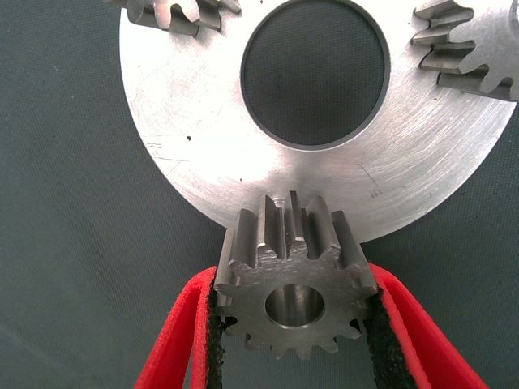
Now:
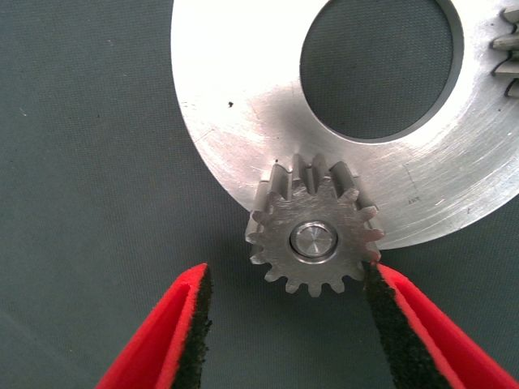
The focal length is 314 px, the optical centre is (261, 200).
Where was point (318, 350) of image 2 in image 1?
hidden
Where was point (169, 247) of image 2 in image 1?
[143, 254]
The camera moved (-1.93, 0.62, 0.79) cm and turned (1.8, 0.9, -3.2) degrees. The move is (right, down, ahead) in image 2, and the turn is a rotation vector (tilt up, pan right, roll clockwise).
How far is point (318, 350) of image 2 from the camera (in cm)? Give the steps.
Match in image 1: hidden, so can't triangulate
Estimated depth: about 15.6 cm
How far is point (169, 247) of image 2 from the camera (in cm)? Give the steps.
Match in image 1: (143, 254)
Lens distortion: small
Without the rotation = (143, 254) rotated by (-1.8, -0.9, 3.2) degrees = (134, 258)
Disparity in x = 134 - 169 = -35 px
Pixels from centre = 134 - 261 = -127 px
Depth = (focal length * move right - pixels from centre * move ahead) / disparity = (314 * (-1.93) - (-127) * 0.79) / (-35) = (-606.02 - (-100.33)) / (-35) = -505.69 / (-35) = 14.4 cm
